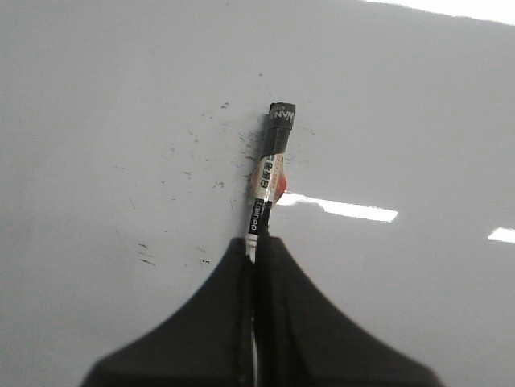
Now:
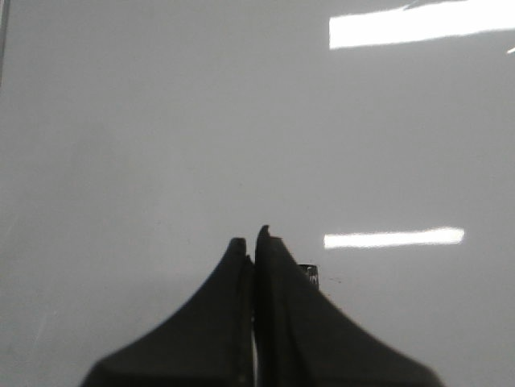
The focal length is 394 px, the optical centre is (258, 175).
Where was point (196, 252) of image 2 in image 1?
[159, 68]
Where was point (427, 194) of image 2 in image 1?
[429, 65]
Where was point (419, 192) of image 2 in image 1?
[421, 60]
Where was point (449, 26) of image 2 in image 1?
out of view
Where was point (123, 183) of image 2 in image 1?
out of view
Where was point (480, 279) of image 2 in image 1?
[458, 162]
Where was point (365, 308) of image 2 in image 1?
[334, 168]
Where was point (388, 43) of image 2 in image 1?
out of view
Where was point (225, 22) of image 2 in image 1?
out of view
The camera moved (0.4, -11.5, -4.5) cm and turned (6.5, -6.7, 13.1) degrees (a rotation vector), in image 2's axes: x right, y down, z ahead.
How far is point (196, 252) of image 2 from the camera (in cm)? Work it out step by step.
Match in image 1: (159, 68)
Lens distortion: small
Corrected for the turn = (159, 68) rotated by (-6.5, 6.7, -13.1) degrees = (192, 135)
Parallax in y = 135 - 252 = -117 px
Pixels from centre = 135 - 175 = -40 px
Depth = (focal length × move down - pixels from centre × move ahead) / parallax = (394 × (-11.5) - (-40) × (-4.5)) / (-117) = (-4531 - 180) / (-117) = -4711 / (-117) = 40.3 cm
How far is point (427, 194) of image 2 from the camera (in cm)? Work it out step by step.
Match in image 1: (429, 65)
Lens distortion: small
Corrected for the turn = (429, 65) rotated by (-6.5, 6.7, -13.1) degrees = (454, 65)
Parallax in y = 65 - 194 = -129 px
Pixels from centre = 65 - 175 = -110 px
Depth = (focal length × move down - pixels from centre × move ahead) / parallax = (394 × (-11.5) - (-110) × (-4.5)) / (-129) = (-4531 - 495) / (-129) = -5026 / (-129) = 39.0 cm
